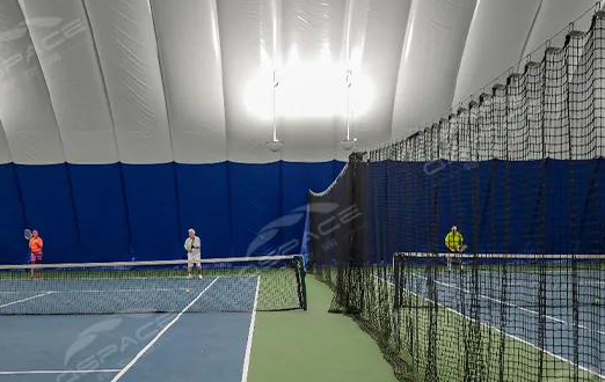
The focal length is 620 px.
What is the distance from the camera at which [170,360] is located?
8084mm

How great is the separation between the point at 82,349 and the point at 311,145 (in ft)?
49.1

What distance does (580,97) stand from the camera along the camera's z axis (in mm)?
21309

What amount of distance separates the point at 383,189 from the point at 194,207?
13.2 meters

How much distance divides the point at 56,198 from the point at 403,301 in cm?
1567

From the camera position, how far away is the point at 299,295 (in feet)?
42.0

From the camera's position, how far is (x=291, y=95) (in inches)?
844

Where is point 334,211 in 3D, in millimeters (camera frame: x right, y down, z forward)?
(855, 557, 16701)

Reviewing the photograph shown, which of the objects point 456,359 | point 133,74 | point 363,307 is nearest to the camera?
point 456,359

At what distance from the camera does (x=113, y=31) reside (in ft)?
63.2

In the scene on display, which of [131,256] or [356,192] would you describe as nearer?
[356,192]

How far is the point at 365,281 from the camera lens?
11944mm

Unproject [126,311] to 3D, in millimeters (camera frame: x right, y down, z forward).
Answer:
(-3617, 2495, 12504)

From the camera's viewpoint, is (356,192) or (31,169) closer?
(356,192)

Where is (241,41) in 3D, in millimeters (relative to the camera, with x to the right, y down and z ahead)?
(-1936, -4734, 19871)

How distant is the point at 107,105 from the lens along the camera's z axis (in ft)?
69.5

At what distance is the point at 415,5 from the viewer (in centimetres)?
1986

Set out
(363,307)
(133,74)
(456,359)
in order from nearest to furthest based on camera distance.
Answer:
1. (456,359)
2. (363,307)
3. (133,74)

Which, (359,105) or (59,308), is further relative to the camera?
(359,105)

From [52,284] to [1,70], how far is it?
715 cm

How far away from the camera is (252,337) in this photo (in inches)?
379

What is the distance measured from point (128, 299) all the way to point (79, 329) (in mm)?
4414

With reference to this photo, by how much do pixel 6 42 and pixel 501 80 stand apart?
16683 millimetres
